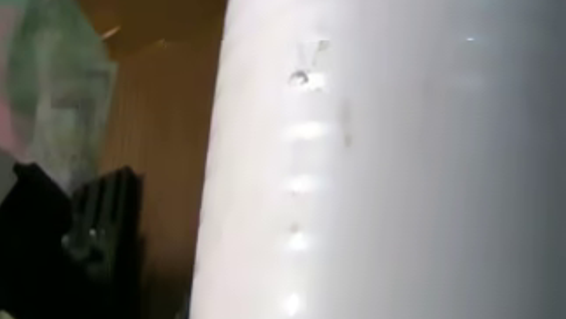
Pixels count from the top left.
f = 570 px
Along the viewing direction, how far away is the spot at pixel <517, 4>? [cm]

7.4 centimetres

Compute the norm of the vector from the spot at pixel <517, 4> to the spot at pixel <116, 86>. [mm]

895 millimetres

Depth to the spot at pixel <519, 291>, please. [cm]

6.7 centimetres

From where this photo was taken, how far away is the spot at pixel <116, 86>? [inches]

36.2 inches

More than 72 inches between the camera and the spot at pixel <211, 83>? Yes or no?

no

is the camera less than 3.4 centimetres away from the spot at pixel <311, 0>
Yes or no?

no

